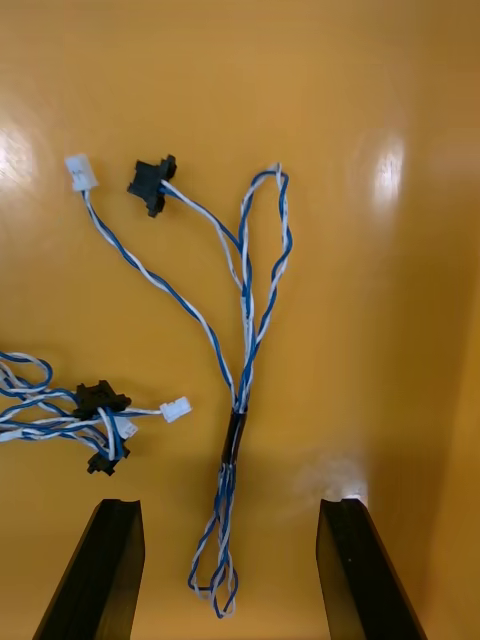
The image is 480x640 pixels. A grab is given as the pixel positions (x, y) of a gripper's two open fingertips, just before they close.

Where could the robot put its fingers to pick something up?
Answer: [[118, 246], [227, 160]]

